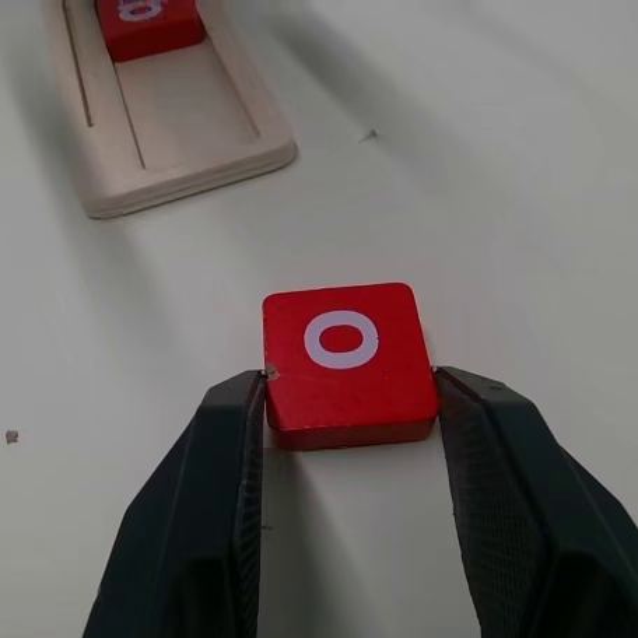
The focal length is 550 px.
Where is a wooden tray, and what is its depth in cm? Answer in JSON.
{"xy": [182, 122], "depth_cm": 15.9}
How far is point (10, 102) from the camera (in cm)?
17.7
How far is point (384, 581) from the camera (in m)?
0.094
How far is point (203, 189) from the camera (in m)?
0.149
